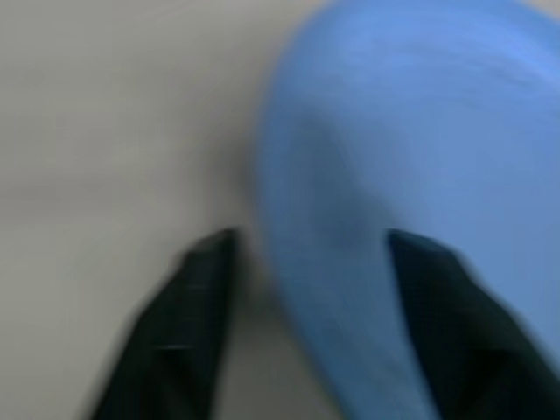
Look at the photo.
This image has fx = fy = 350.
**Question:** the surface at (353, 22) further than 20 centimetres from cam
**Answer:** No

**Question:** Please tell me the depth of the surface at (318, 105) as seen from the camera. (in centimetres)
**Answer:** 12.3 centimetres or so.

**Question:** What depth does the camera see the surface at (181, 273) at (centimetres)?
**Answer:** Roughly 7.8 centimetres from the viewpoint.

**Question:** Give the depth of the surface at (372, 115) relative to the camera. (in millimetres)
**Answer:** 129 millimetres.

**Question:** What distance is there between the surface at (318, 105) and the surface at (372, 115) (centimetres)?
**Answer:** Close to 2.2 centimetres.

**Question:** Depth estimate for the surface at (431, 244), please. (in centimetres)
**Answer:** It's roughly 8.6 centimetres from the lens.

